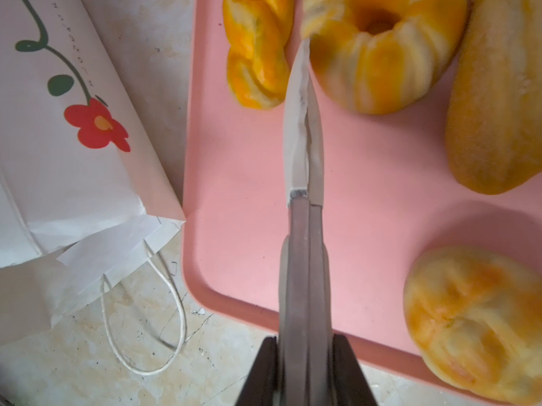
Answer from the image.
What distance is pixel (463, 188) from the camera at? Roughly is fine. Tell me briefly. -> From the lens, pixel (463, 188) is about 6 inches away.
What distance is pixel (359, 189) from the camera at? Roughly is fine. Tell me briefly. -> From the lens, pixel (359, 189) is about 7 inches away.
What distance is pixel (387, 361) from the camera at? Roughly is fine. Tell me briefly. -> From the lens, pixel (387, 361) is about 7 inches away.
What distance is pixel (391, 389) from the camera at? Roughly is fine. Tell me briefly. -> From the lens, pixel (391, 389) is about 7 inches away.
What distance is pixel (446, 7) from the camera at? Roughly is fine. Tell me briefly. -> From the lens, pixel (446, 7) is about 5 inches away.
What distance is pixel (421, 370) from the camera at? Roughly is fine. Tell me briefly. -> From the lens, pixel (421, 370) is about 7 inches away.
